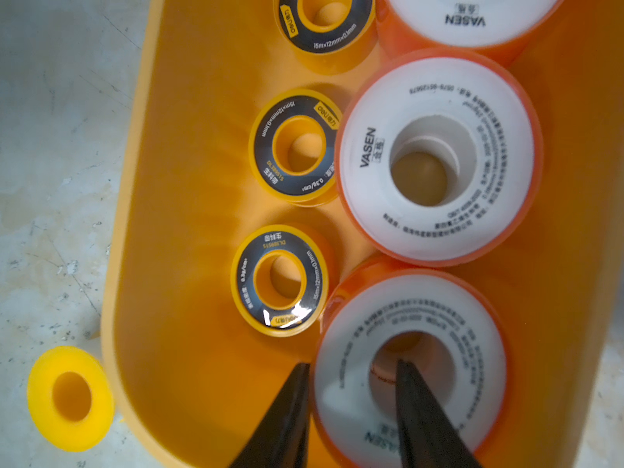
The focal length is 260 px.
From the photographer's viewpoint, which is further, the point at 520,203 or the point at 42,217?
the point at 42,217

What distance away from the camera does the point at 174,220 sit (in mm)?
119

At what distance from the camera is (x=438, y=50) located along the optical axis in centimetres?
8.3

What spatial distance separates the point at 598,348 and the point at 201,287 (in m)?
0.15

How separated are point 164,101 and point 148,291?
69mm

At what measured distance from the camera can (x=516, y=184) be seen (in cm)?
7.9

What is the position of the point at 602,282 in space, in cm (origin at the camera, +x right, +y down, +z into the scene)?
(8.4, 1.3, 6.5)

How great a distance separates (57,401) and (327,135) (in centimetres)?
20.7

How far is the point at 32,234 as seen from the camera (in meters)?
0.21

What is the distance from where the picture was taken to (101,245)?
19.6 cm

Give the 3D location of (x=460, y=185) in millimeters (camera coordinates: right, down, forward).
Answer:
(56, -17, 92)

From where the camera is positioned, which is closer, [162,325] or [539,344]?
[539,344]

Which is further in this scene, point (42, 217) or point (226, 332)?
point (42, 217)

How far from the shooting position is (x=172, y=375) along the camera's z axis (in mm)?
114

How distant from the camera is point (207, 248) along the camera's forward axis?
0.14 metres

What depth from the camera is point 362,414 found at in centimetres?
8.6

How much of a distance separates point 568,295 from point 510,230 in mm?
26
